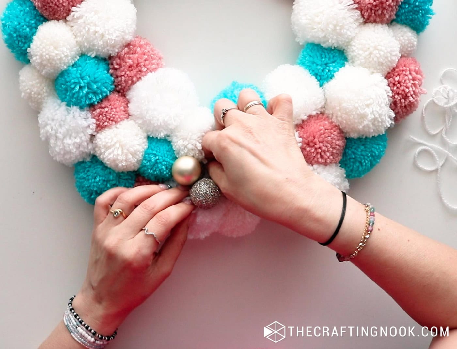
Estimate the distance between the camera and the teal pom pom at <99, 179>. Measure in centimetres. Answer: 57.8 centimetres.
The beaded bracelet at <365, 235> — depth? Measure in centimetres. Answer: 52.7 centimetres.
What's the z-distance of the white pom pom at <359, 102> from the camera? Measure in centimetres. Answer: 56.5 centimetres.
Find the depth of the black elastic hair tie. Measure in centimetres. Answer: 52.2 centimetres.
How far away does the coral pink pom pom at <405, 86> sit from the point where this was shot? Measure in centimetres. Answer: 58.0 centimetres.
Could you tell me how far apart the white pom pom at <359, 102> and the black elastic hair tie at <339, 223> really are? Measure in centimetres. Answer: 13.3 centimetres.
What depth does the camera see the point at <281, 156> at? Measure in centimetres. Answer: 52.6 centimetres.
